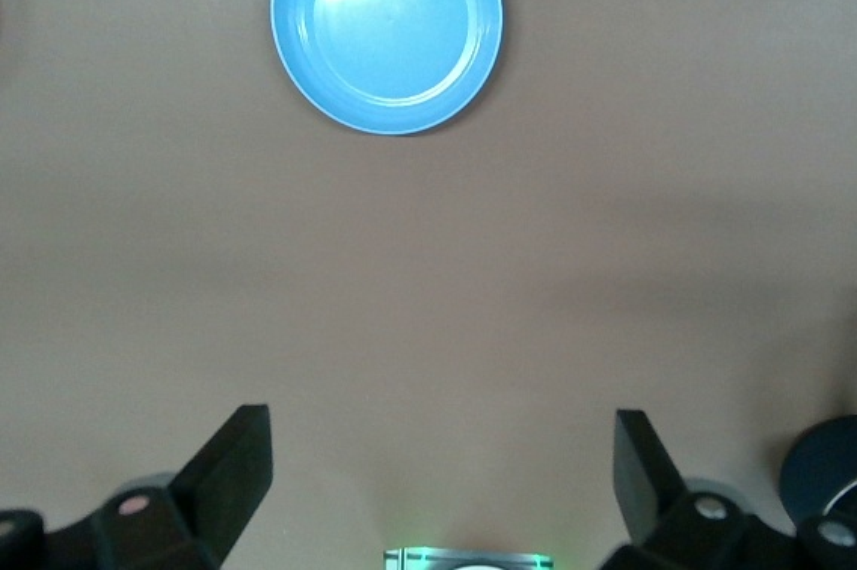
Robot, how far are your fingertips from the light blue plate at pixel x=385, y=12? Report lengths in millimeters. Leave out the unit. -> 425
